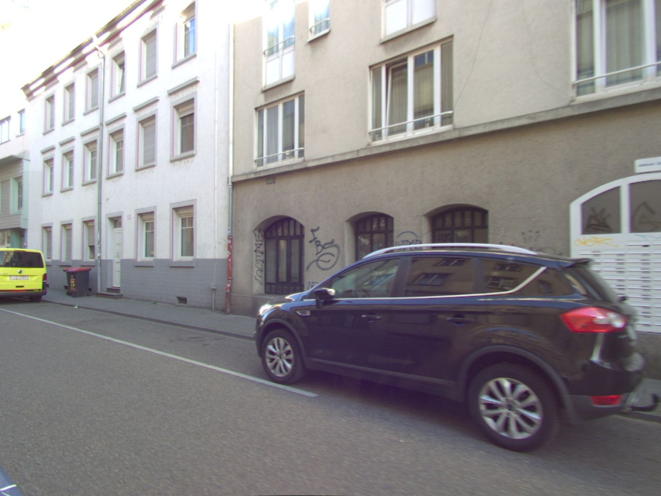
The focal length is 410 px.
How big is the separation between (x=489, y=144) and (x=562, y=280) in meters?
3.82

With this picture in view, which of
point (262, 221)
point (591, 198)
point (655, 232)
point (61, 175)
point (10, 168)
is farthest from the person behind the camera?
point (10, 168)

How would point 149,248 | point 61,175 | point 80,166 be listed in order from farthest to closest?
point 61,175 → point 80,166 → point 149,248

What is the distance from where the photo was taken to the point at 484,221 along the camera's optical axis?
282 inches

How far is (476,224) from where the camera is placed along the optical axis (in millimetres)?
7252

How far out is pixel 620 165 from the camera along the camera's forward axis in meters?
5.73

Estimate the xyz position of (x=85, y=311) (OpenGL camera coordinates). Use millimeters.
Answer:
(-7651, -1931, -12357)

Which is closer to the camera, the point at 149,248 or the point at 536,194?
the point at 536,194

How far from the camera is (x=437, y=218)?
7.67 meters

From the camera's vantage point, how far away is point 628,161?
5.67m

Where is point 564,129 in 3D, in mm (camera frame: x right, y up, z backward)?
(3318, 1633, -6119)

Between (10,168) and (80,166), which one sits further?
(10,168)

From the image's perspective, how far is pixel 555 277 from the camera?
3565 mm

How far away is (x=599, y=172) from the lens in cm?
584

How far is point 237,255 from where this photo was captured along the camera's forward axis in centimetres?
1053

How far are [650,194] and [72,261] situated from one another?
18.7 m

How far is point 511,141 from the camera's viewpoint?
6585mm

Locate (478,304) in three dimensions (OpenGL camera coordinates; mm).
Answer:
(1287, -483, -3720)

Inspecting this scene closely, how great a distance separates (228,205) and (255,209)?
0.92 metres

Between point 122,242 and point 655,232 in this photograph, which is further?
point 122,242

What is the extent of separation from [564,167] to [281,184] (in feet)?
18.7

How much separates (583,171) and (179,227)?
10464 mm

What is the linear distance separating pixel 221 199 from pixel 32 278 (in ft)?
27.6
